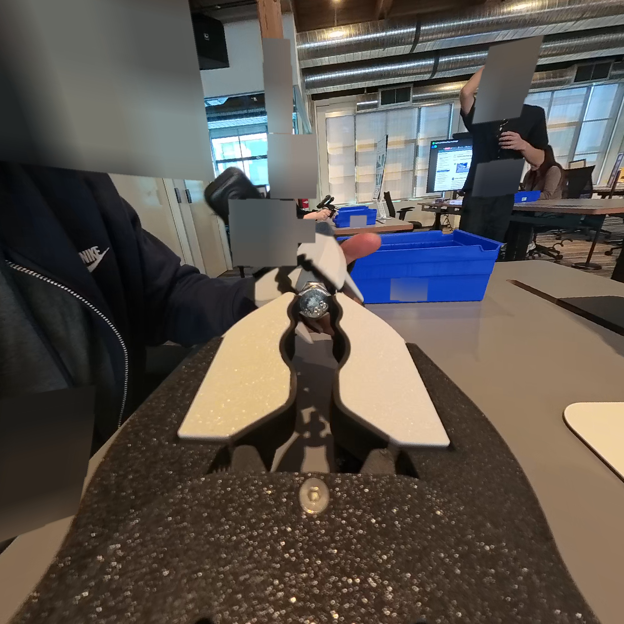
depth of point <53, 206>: 0.9 feet.
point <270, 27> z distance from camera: 7.6 feet.
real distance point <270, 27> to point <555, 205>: 9.3 feet.
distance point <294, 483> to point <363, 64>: 18.6 feet.
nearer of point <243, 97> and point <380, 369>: Point <380, 369>.
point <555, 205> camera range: 6.6 feet.
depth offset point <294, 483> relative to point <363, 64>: -13.3 feet.
